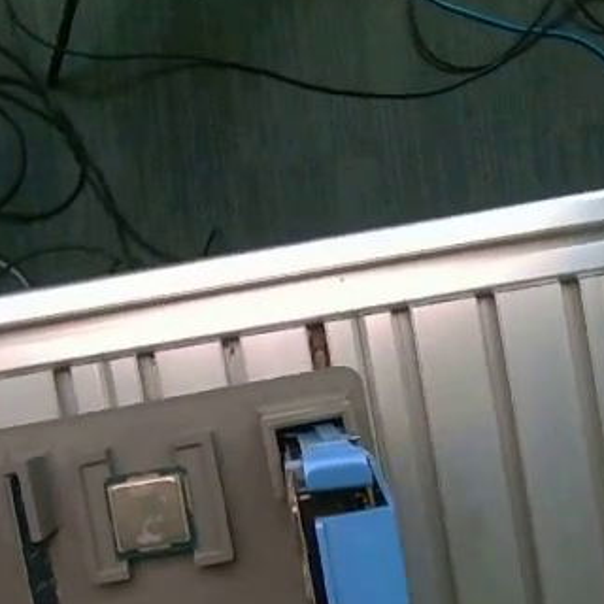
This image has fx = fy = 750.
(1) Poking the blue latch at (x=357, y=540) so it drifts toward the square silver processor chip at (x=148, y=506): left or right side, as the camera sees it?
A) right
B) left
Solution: A)
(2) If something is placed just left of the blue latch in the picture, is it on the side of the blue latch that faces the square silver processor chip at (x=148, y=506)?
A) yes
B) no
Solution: A)
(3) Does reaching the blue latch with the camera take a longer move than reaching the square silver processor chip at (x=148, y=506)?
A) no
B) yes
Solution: A)
